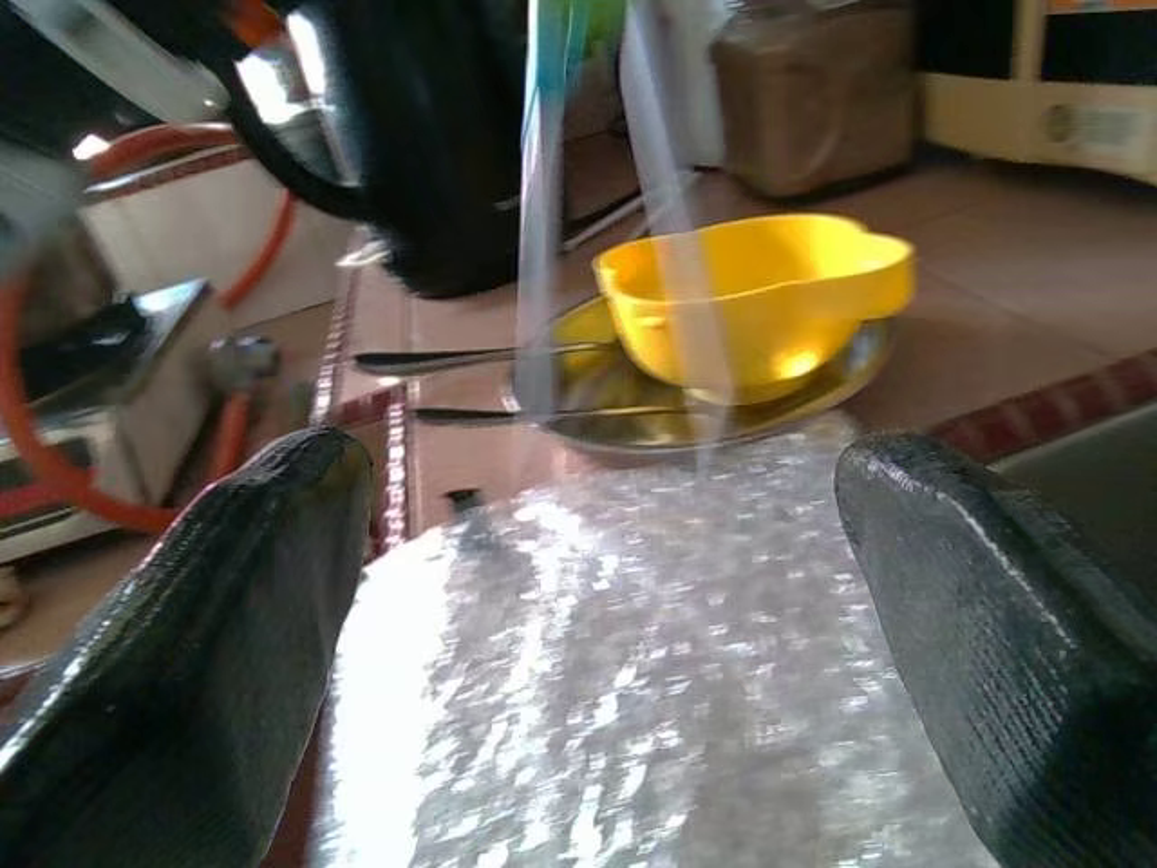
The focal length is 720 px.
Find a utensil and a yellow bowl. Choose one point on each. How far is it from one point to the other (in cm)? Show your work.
Utensil: at (447, 362), depth ≈ 42.6 cm
Yellow bowl: at (729, 311), depth ≈ 26.3 cm
Offset across the image ≈ 13.4 cm
Depth offset = 42.6 - 26.3 = 16.3 cm
Total distance = sqrt(offset across the image^2 + depth offset^2) = sqrt(13.4^2 + 16.3^2) = 21.1 cm
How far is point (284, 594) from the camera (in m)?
0.071
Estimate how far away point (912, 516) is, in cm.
8.0
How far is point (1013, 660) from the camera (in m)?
0.062
